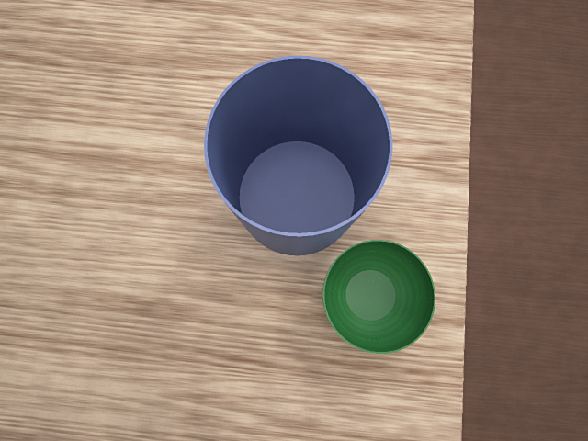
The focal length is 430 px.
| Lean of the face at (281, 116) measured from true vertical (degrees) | 1° |
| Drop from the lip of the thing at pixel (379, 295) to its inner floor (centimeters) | 4.3 centimeters |
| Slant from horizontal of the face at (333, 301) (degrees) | 49° |
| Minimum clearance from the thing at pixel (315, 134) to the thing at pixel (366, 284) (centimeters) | 1.2 centimeters |
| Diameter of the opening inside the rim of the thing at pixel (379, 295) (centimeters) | 9.6 centimeters |
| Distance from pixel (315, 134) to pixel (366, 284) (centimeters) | 15.4 centimeters |
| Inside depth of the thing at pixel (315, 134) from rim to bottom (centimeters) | 15.9 centimeters |
